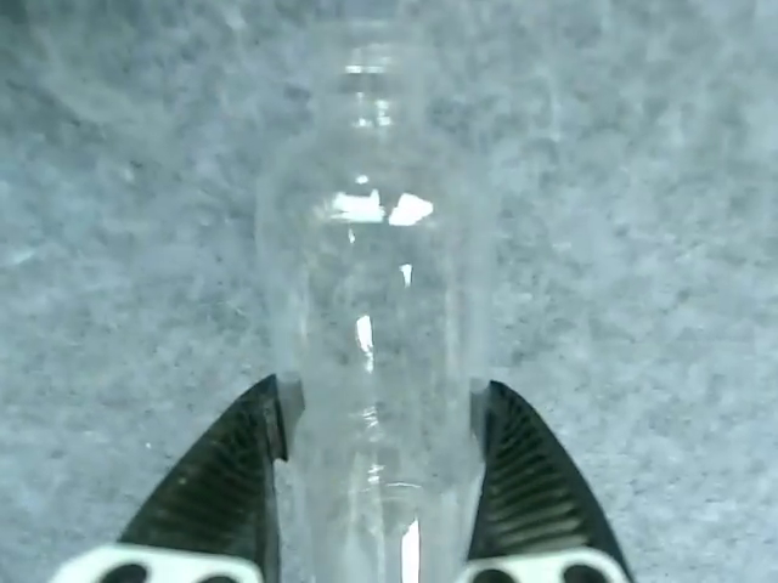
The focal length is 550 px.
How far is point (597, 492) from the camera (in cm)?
15.0
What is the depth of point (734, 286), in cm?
12.5
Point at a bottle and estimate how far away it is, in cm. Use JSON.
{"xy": [373, 213], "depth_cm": 11.3}
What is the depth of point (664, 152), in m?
0.114
